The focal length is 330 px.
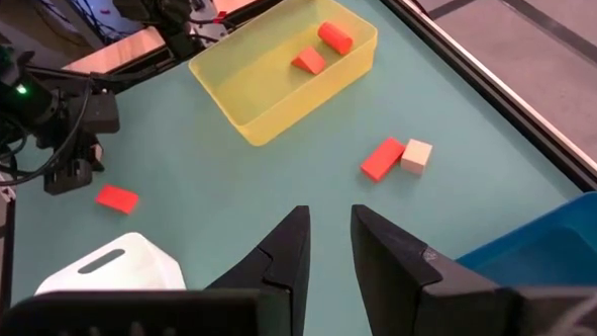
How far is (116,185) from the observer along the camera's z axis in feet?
1.741

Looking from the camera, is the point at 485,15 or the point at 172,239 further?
the point at 485,15

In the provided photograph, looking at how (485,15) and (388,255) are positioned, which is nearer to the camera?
(388,255)

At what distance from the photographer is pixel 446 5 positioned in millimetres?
1785

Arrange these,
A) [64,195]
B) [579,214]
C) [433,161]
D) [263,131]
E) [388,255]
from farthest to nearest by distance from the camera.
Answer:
1. [64,195]
2. [263,131]
3. [433,161]
4. [579,214]
5. [388,255]

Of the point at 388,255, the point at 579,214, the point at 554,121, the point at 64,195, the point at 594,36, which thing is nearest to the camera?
the point at 388,255

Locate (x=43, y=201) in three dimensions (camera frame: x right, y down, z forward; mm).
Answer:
(-421, 56, 550)

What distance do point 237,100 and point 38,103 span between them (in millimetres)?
267

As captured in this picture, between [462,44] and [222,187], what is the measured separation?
63.22 inches

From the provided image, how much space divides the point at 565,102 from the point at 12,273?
182.6 cm

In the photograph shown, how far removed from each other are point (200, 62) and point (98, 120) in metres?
0.180

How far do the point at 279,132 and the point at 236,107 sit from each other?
0.330 ft

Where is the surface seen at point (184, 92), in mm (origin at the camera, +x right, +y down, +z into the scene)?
(-207, -137, 602)

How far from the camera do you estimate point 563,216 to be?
339mm

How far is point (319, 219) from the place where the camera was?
42.9 cm

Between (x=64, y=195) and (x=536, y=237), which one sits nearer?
(x=536, y=237)

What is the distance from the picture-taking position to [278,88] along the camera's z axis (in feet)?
1.817

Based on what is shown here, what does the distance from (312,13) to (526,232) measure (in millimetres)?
476

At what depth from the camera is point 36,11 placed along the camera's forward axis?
1484mm

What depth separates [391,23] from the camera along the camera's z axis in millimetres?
576

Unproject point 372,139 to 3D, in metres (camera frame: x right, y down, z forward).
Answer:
(0.106, -0.041, 0.470)

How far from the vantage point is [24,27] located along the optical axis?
1.541 m

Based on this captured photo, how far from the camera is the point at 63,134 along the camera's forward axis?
450 mm
